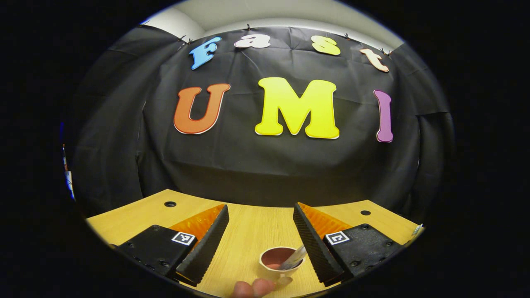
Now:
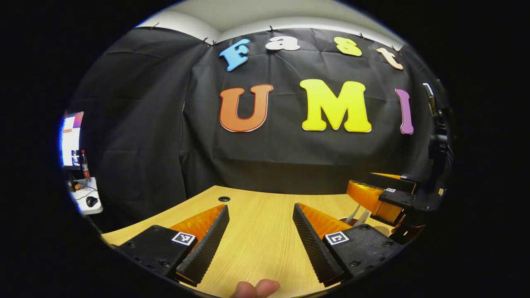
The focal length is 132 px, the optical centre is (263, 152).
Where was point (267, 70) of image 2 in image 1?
[229, 69]
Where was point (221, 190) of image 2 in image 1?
[169, 195]
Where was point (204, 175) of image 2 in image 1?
[158, 178]
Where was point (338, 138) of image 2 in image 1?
[297, 145]
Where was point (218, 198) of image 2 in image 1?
[165, 203]
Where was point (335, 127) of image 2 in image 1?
[294, 132]
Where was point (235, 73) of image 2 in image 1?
[198, 71]
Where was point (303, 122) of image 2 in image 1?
[257, 125]
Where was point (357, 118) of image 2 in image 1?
[322, 122]
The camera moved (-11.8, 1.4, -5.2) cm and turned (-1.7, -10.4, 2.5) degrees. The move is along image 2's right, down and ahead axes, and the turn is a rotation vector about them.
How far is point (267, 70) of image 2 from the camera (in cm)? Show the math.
Same point in image 1: (229, 69)
Lens distortion: too large to triangulate
Estimated depth ≈ 59.3 cm
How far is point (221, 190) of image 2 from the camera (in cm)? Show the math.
Same point in image 1: (169, 195)
Lens distortion: too large to triangulate
Estimated depth ≈ 55.2 cm
